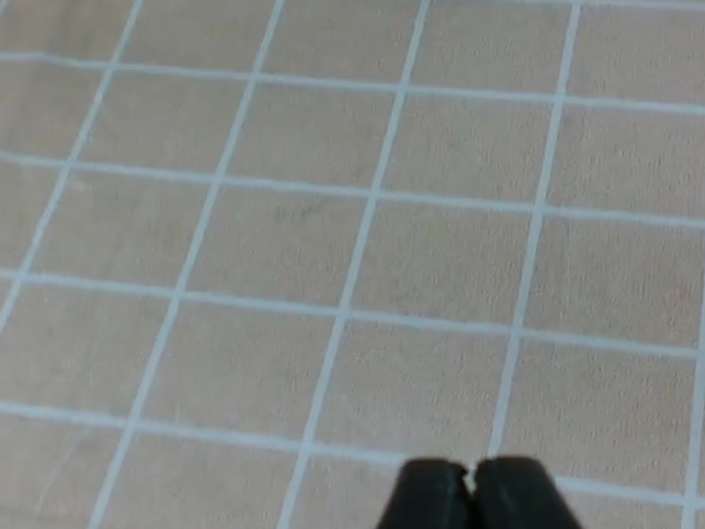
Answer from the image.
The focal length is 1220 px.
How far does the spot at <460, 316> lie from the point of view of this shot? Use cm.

32.3 cm

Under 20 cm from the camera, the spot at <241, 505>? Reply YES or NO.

NO

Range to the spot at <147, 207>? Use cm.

36.0 cm

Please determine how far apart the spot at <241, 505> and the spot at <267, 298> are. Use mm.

58 mm

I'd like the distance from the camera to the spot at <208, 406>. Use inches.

12.7 in

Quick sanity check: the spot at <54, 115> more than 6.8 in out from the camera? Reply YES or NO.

YES

